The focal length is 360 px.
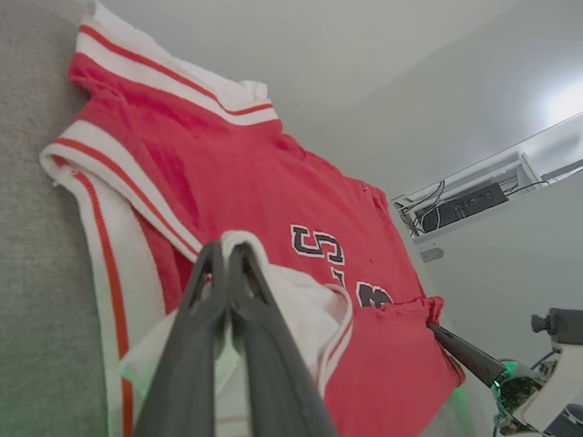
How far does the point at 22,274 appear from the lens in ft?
0.33

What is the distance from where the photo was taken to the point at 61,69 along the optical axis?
5.79 inches

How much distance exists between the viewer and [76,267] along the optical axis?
116 mm

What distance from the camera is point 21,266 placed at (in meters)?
0.10

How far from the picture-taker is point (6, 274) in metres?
0.10

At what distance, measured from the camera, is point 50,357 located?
98 millimetres

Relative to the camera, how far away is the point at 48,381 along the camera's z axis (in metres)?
0.10

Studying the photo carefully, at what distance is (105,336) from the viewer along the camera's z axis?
0.12 meters

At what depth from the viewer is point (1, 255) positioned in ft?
0.32
